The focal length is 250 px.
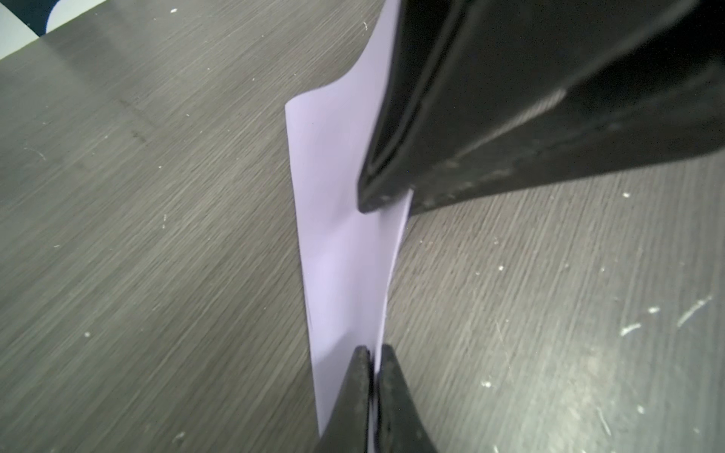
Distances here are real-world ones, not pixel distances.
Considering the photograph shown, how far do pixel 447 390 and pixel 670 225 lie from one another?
4.96 inches

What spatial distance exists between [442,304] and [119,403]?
143 millimetres

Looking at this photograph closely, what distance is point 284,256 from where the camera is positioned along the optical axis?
12.9cm

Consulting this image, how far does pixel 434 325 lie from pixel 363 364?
41 millimetres

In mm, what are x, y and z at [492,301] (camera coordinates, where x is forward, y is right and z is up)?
(110, 53, -34)

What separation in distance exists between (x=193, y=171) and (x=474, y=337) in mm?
181

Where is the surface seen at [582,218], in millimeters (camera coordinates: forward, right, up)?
(123, 103, -1)

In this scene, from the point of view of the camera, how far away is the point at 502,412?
9.3cm

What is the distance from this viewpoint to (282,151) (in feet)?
0.53

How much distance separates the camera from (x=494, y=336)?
0.10 meters

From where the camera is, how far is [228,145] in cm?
16.8

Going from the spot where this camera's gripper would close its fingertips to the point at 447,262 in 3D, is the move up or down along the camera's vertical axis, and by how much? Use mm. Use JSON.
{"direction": "up", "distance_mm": 31}

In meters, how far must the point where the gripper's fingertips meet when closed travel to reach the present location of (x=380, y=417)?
0.03

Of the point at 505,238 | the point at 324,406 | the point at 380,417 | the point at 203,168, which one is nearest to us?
the point at 380,417

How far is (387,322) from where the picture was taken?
4.37 inches

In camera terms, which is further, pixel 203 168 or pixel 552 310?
pixel 203 168

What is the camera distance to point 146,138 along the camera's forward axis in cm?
17.9

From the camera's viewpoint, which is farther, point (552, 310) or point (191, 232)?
point (191, 232)

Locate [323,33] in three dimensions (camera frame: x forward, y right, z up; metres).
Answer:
(0.216, -0.040, 0.147)

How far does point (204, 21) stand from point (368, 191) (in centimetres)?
28.7

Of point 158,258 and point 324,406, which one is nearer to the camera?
point 324,406

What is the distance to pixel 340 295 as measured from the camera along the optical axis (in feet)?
0.38

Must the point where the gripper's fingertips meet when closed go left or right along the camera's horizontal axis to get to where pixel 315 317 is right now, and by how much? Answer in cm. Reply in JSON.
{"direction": "left", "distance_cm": 2.4}

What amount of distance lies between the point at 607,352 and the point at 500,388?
0.144 feet

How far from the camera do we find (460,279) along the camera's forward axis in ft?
0.38

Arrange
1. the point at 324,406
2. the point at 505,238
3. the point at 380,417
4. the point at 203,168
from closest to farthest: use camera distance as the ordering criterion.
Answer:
1. the point at 380,417
2. the point at 324,406
3. the point at 505,238
4. the point at 203,168

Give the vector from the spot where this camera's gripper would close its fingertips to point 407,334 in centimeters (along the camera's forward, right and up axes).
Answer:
(1.4, 1.7, 0.4)
